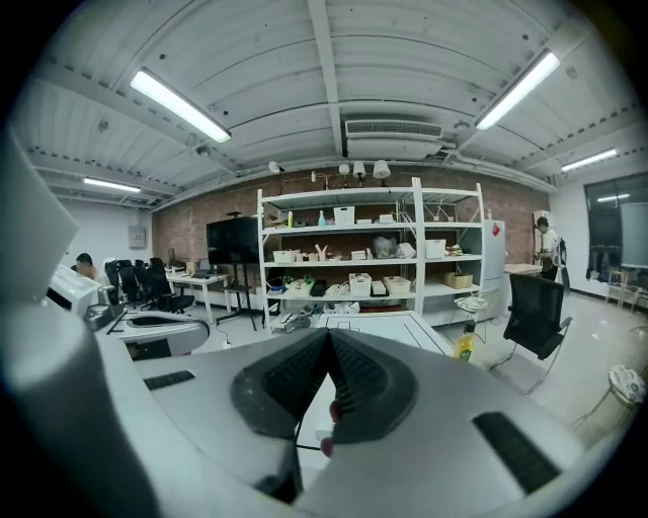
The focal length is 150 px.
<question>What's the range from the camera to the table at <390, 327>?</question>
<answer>0.72 metres</answer>
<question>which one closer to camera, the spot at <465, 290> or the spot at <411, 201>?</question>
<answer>the spot at <465, 290></answer>
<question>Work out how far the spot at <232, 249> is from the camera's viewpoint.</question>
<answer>2.23 metres</answer>
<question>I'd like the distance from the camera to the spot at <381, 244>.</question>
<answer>1.77 metres</answer>
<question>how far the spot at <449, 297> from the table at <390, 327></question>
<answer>2.16 metres</answer>
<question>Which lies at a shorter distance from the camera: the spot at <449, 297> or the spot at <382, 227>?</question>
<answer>the spot at <382, 227></answer>
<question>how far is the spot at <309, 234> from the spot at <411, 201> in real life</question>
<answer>1.66 metres</answer>
